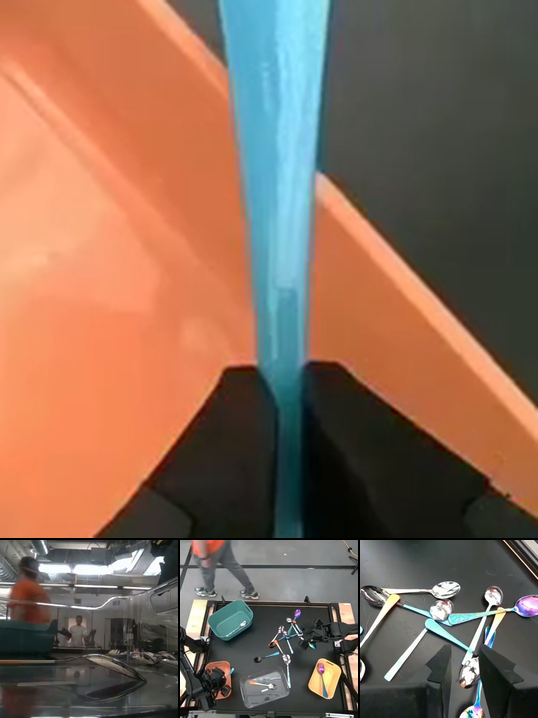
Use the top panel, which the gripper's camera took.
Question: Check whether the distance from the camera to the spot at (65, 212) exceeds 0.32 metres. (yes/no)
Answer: No

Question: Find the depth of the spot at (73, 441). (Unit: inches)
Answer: Close to 6.5 inches.

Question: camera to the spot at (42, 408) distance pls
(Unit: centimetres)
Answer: 16.4 centimetres from the camera.

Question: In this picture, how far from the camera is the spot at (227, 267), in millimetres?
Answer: The camera is 169 millimetres from the spot at (227, 267).

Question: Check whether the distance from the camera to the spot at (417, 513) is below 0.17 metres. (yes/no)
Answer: Yes

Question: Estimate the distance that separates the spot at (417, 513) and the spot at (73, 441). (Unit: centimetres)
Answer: 10.5 centimetres or so.

